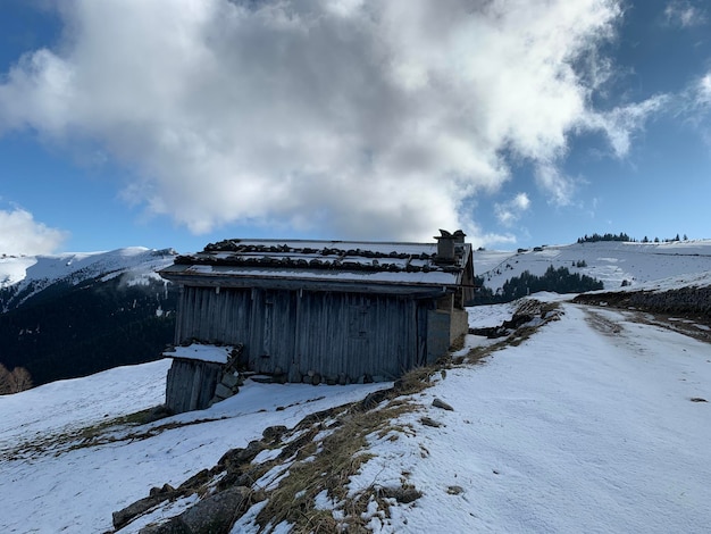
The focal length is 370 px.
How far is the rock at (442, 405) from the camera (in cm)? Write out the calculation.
Edges: (432, 401), (454, 410)
Real span ≈ 33.6 cm
Span in pixels = √((454 − 432)² + (410 − 401)²) = 24 px
Depth = focal length × real span ÷ span in pixels = 370 × 33.6 ÷ 24 = 518.0 cm
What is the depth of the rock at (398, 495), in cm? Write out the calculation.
Edges: (379, 494), (422, 494)
Real span ≈ 36.2 cm
Span in pixels = 422 − 379 = 43 px
Depth = focal length × real span ÷ span in pixels = 370 × 36.2 ÷ 43 = 311.5 cm
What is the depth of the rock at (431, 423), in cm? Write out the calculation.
Edges: (420, 419), (441, 425)
Real span ≈ 27.4 cm
Span in pixels = √((441 − 420)² + (425 − 419)²) = 22 px
Depth = focal length × real span ÷ span in pixels = 370 × 27.4 ÷ 22 = 460.8 cm
